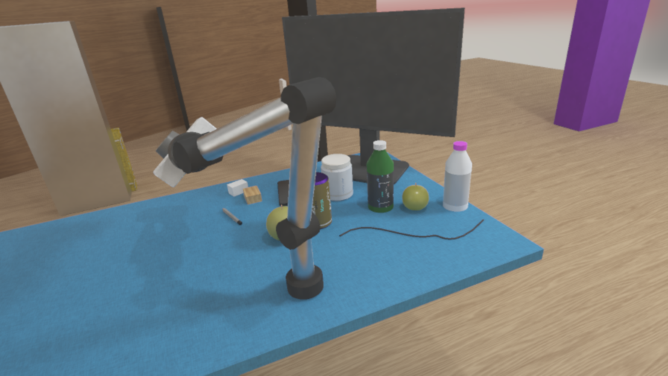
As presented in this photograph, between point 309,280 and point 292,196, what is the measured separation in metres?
0.18

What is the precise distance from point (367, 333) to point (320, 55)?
97.3 centimetres

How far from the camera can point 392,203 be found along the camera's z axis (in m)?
0.96

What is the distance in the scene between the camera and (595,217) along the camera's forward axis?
1988 millimetres

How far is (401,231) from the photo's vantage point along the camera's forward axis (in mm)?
874

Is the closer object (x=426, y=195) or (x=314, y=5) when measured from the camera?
(x=426, y=195)

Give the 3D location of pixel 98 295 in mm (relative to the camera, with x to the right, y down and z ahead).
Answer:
(-457, 207, 747)

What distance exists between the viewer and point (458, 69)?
94.1 cm

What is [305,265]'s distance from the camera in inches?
26.68

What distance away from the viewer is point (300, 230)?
0.64m

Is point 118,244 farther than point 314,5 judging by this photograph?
No

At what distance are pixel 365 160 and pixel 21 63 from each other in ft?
6.62

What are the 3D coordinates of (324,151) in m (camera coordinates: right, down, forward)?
(-0.057, -0.220, 2.345)

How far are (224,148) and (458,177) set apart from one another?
556 millimetres

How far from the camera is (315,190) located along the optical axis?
85.5 centimetres

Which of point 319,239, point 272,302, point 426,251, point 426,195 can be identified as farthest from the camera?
point 426,195

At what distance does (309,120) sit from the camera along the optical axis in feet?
1.72
